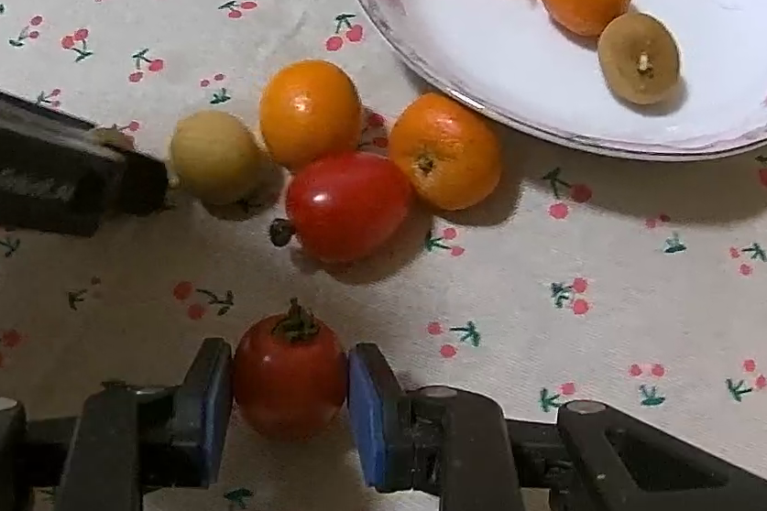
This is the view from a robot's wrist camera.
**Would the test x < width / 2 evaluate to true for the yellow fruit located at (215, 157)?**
yes

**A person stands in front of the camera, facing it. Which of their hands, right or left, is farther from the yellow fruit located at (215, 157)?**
left

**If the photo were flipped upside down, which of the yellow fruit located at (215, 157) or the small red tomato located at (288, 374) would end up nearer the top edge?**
the small red tomato

